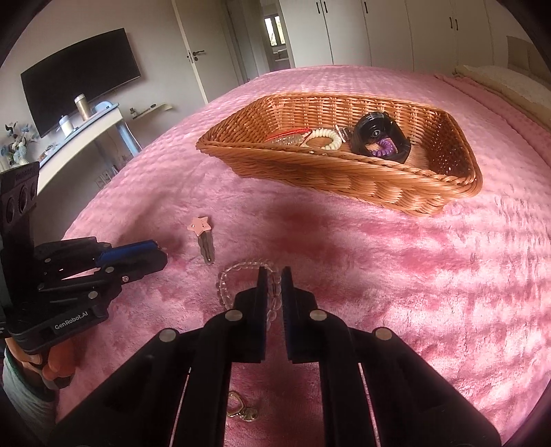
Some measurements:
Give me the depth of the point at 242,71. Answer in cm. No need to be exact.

282

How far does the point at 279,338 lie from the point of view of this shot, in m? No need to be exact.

0.12

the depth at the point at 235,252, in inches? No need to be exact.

7

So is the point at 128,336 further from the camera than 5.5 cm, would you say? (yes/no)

Yes

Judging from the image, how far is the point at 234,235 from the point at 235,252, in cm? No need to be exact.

2

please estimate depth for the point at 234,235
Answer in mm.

191

